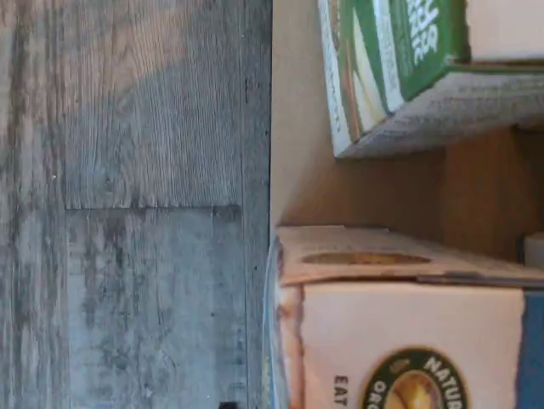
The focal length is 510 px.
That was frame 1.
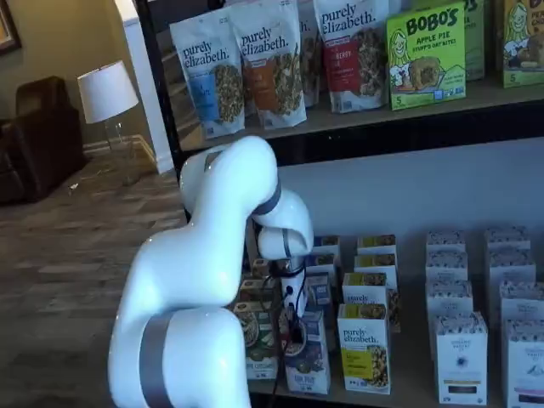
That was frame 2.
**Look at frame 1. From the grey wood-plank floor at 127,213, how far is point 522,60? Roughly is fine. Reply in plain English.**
13 inches or so.

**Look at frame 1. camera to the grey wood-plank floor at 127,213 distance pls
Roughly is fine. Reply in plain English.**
Maybe 15 inches.

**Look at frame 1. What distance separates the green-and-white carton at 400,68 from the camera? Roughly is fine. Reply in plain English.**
It's roughly 5 inches from the lens.

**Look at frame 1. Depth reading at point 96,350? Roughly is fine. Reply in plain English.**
It's about 15 inches away.

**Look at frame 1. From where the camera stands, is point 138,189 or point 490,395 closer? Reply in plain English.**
Point 490,395 is the nearer one.

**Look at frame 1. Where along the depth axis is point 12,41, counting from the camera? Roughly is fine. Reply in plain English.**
I'd estimate 15 inches.

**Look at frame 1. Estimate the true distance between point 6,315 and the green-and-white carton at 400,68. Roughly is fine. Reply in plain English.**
15 inches or so.

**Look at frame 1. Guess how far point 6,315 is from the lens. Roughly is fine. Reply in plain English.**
I'd say 15 inches.

